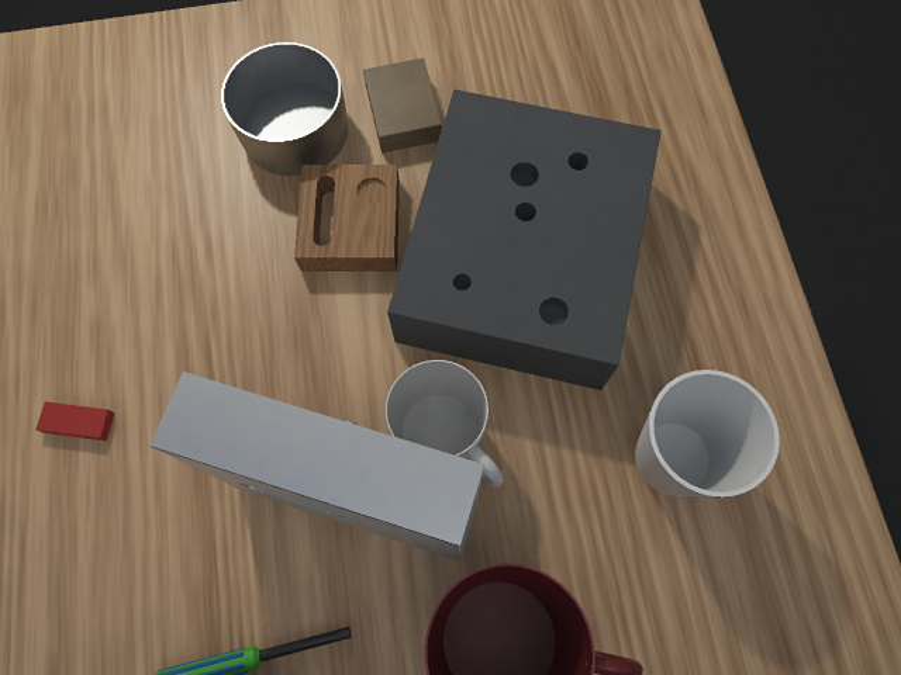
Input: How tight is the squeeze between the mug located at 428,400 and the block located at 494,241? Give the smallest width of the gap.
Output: approx. 2.8cm
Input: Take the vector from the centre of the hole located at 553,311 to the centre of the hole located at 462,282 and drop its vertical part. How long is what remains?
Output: approx. 7.2cm
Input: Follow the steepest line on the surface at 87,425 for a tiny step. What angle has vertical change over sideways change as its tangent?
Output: approx. 0 degrees
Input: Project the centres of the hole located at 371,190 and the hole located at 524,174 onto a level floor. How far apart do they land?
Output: approx. 12.7cm
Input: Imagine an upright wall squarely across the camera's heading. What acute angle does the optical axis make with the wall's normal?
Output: approx. 71 degrees
